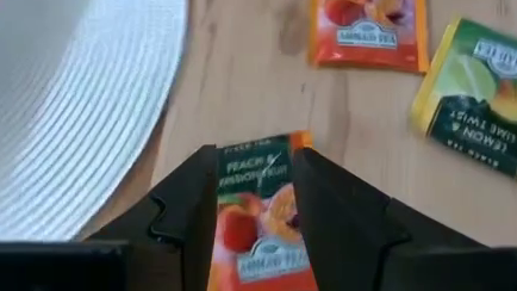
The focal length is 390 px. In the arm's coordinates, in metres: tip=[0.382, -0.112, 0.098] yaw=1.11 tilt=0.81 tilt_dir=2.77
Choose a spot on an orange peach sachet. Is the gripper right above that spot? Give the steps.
Orange peach sachet: pixel (257, 222)
Where the gripper would land: (266, 219)
Gap right in the picture ≈ -0.005 m
Gap up in the picture ≈ -0.001 m
Picture right, in the arm's axes = (cos(yaw), sin(yaw)) = (cos(1.11), sin(1.11)) = (0.445, 0.896)
Picture up, in the arm's axes = (-sin(yaw), cos(yaw)) = (-0.896, 0.445)
Move = gap right × picture right + gap up × picture up = -0.005 × (0.445, 0.896) + (-0.001) × (-0.896, 0.445) = (-0.001, -0.005) m
Target = tip + move = (0.382, -0.112) + (-0.001, -0.005) = (0.381, -0.117) m
Distance to move = √((-0.001)² + (-0.005)²) = 0.005 m
Lined up (within 0.02 m)? 0.005 < 0.02, so yes
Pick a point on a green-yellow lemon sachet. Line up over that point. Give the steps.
Green-yellow lemon sachet: pixel (498, 101)
Where the gripper would land: (266, 219)
Gap right in the picture ≈ 0.118 m
Gap up in the picture ≈ 0.052 m
Picture right, in the arm's axes = (cos(yaw), sin(yaw)) = (cos(1.11), sin(1.11)) = (0.445, 0.896)
Picture up, in the arm's axes = (-sin(yaw), cos(yaw)) = (-0.896, 0.445)
Move = gap right × picture right + gap up × picture up = 0.118 × (0.445, 0.896) + 0.052 × (-0.896, 0.445) = (0.006, 0.129) m
Target = tip + move = (0.382, -0.112) + (0.006, 0.129) = (0.388, 0.017) m
Distance to move = √(0.006² + 0.129²) = 0.129 m
Lined up to begin with (within 0.02 m)? 0.129 ≥ 0.02, so no
